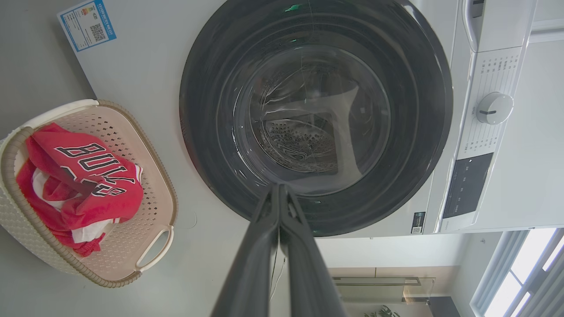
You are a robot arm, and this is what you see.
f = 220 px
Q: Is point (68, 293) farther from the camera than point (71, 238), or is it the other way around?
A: Point (68, 293).
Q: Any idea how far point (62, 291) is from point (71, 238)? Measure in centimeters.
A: 14.2 centimetres.
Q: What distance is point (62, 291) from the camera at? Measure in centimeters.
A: 36.1 centimetres.
